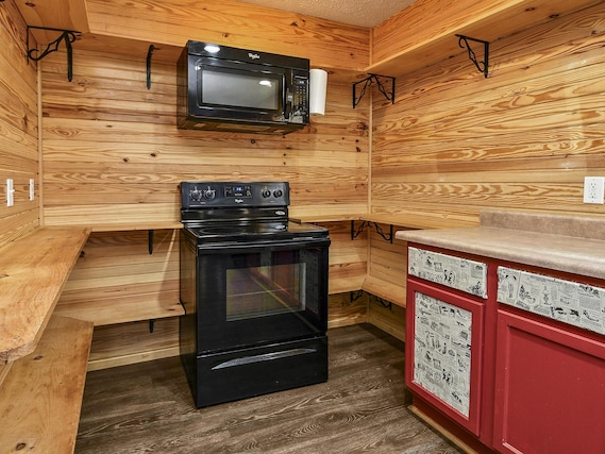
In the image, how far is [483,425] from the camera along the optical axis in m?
1.68

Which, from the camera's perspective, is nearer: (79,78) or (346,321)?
(79,78)

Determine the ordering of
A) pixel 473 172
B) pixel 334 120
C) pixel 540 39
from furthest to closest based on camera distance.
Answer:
pixel 334 120 → pixel 473 172 → pixel 540 39

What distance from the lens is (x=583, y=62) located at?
6.20ft

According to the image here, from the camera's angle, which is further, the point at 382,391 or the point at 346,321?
the point at 346,321

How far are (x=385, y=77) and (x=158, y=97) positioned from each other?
1535 mm

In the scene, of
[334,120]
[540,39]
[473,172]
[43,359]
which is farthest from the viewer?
[334,120]

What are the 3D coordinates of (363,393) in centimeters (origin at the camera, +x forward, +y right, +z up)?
(231, 32, -89)

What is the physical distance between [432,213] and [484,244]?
3.55ft

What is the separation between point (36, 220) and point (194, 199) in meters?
0.84

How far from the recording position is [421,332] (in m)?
1.97

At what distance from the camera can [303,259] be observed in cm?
233

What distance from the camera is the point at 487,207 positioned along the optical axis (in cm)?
235

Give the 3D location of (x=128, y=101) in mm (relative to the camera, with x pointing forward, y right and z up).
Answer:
(2510, -1029, 740)

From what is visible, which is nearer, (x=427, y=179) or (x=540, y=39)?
(x=540, y=39)

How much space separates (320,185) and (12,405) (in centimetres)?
222

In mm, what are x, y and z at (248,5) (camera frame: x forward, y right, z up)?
(2646, -335, 1362)

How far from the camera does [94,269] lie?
2509 mm

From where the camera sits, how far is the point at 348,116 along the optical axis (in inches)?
125

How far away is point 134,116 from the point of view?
2.53 meters

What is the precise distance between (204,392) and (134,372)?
64 centimetres

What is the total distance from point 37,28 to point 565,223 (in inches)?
102

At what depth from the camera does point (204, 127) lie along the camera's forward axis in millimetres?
2595
